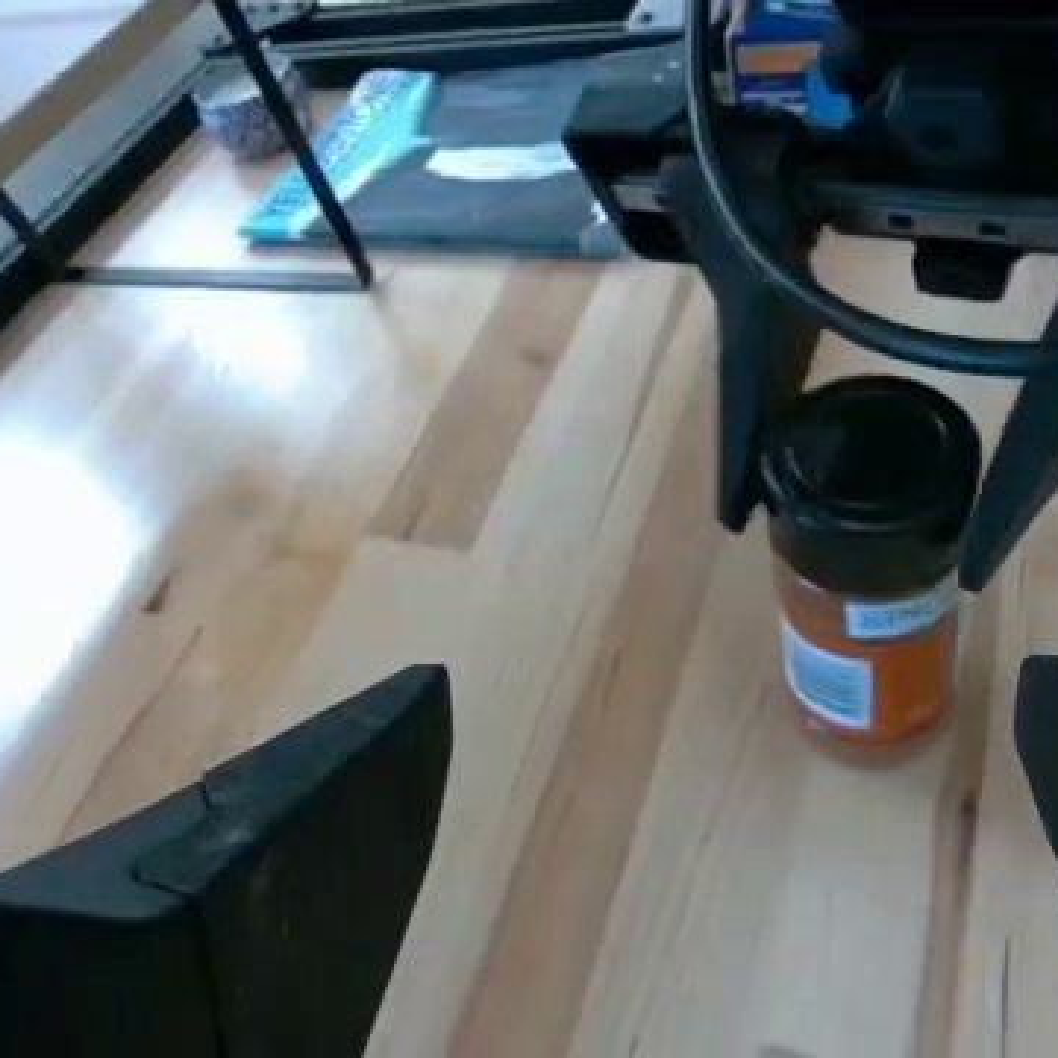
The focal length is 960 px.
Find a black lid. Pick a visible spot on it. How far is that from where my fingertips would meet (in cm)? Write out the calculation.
Where the fingertips would meet: at (724, 703), depth: about 11.0 cm
Black lid: at (874, 454), depth: about 19.3 cm
Ahead = object depth - fingertip depth = 19.3 - 11.0 = 8.3 cm
Right of the fingertips: about 3.8 cm
Down from the fingertips: about -3.6 cm
Straight-line distance = sqrt(ahead^2 + right^2 + down^2) = sqrt(8.3^2 + 3.8^2 + (-3.6)^2) = 9.8 cm
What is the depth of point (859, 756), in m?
0.263
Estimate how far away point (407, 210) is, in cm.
47.1
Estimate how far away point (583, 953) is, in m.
0.244
